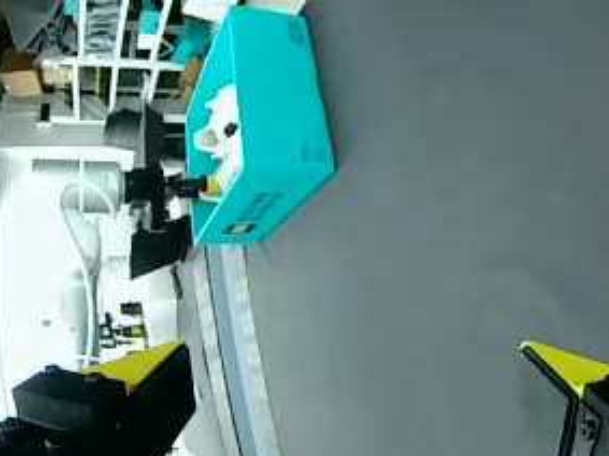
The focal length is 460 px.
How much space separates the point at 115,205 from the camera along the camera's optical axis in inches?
30.27

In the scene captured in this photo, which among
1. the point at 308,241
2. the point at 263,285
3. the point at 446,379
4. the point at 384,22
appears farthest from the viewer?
the point at 263,285

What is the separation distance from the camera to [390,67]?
1.702 ft

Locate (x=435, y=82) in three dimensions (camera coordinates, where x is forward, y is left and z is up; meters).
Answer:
(0.446, -0.137, 0.153)

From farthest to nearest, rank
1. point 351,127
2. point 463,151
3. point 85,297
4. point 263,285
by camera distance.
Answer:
point 263,285
point 85,297
point 351,127
point 463,151

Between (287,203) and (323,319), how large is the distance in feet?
0.652

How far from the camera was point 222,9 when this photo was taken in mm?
3368

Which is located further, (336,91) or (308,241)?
(308,241)

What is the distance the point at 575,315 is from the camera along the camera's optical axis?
31.0 centimetres

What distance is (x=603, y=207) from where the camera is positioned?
0.930 ft

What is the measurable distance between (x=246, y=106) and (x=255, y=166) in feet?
0.300

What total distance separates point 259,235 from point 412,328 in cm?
46.4

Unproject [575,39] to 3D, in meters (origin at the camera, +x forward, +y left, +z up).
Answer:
(0.289, -0.213, 0.147)

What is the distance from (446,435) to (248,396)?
3.272ft

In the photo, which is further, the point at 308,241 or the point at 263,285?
the point at 263,285

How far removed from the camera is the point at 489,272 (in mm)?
397

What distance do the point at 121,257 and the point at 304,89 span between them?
12.689 feet

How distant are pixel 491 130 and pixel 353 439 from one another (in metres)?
0.502

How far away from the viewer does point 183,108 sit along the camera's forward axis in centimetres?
459.0

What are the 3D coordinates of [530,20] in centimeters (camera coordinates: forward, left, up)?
(32.7, -19.4, 17.9)

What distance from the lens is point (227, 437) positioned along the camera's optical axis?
4.693 ft

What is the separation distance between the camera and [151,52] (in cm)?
389.4
